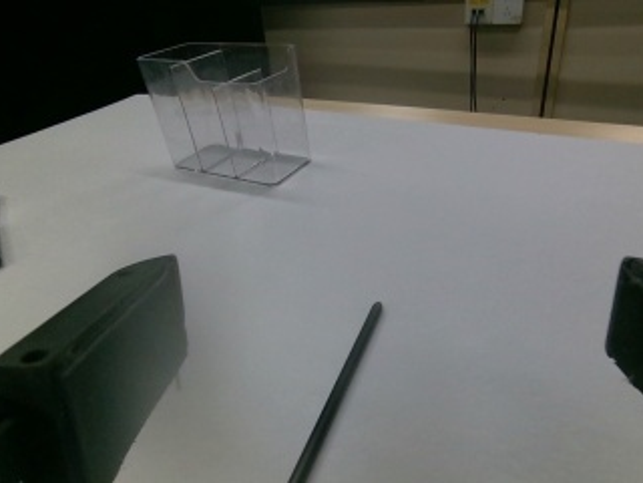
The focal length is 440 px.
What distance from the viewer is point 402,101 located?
5.118ft

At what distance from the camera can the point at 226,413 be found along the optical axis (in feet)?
0.63

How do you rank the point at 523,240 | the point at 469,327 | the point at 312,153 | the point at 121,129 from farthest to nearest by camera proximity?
the point at 121,129 → the point at 312,153 → the point at 523,240 → the point at 469,327

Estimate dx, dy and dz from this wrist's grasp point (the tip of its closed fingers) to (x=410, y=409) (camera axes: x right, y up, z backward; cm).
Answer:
(2.0, -6.3, -6.7)

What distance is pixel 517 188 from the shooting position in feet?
1.03

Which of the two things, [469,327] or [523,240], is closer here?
[469,327]

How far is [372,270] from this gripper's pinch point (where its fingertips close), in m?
0.15

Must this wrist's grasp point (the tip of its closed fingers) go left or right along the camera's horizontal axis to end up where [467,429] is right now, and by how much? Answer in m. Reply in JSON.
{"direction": "right", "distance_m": 0.040}

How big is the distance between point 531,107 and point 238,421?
4.850 feet

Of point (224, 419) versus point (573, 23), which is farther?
point (573, 23)

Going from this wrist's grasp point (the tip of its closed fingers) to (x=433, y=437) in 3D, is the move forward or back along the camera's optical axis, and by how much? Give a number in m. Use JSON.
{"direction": "forward", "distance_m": 0.055}

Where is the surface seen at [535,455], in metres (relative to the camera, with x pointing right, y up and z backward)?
(0.079, -0.079, -0.154)

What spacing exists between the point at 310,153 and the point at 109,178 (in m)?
0.19

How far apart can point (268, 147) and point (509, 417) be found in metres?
0.26

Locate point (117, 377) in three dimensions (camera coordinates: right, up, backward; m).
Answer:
(-0.031, -0.021, -0.068)

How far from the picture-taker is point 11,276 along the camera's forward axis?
30.8cm

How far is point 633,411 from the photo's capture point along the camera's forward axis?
0.16 meters

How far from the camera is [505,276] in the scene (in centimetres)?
23.7

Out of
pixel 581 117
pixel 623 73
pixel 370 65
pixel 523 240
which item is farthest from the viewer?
pixel 370 65

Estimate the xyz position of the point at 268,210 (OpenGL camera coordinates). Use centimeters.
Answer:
(-4.0, 2.4, -33.6)

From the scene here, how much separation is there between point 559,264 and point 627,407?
0.09 metres

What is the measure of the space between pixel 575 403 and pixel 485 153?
24.9cm

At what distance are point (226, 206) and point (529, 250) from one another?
22.5 centimetres

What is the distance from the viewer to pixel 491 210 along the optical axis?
0.29 metres

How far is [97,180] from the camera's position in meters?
0.43

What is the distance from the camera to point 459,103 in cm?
146.8

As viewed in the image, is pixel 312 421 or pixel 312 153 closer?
pixel 312 421
